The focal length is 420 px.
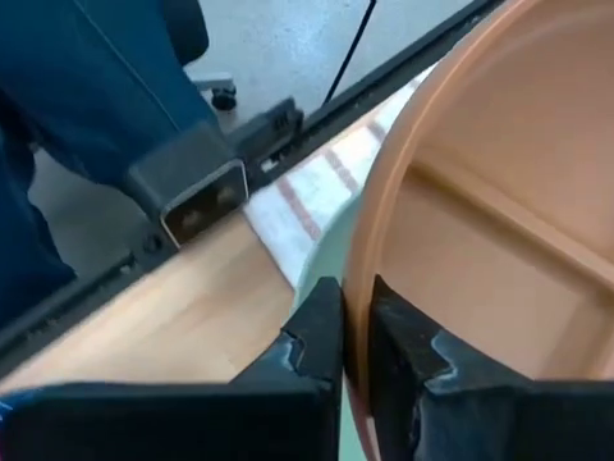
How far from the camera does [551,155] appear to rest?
4.92 inches

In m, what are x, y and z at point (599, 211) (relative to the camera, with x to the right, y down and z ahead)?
(0.093, -0.006, 0.131)

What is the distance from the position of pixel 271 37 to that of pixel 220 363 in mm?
1130

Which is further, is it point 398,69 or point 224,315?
point 398,69

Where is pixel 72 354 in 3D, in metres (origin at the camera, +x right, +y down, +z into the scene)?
(-0.108, 0.057, 0.191)

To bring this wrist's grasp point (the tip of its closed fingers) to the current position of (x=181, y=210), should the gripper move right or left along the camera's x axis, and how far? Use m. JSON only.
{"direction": "left", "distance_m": 0.063}

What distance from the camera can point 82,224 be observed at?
3.102 feet

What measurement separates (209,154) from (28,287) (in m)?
0.383

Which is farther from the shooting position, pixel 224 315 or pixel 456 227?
pixel 224 315

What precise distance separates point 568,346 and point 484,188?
0.199 feet

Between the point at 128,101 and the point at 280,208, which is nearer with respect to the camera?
the point at 280,208

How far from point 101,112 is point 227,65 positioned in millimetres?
751

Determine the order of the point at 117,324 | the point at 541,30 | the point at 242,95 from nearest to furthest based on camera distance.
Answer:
the point at 541,30 < the point at 117,324 < the point at 242,95

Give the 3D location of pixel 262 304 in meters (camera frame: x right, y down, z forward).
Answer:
(-0.022, 0.036, 0.206)

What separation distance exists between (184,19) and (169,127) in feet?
0.584

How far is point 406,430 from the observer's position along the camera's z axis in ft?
0.225

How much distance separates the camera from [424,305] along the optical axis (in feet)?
0.391

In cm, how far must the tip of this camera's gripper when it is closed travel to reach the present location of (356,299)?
1.9

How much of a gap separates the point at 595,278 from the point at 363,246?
0.089m

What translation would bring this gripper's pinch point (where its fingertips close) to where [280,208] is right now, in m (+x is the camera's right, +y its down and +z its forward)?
(-0.025, -0.030, 0.109)

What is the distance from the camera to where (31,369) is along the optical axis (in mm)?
188

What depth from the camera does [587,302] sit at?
0.434 ft

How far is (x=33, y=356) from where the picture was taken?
0.191m

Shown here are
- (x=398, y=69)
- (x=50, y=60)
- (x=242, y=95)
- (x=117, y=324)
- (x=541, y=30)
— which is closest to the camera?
(x=541, y=30)

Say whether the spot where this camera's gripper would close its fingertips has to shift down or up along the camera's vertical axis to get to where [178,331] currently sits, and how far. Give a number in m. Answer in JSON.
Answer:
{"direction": "down", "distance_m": 0.030}

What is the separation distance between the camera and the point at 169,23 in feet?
1.668

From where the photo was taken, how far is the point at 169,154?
0.169 meters
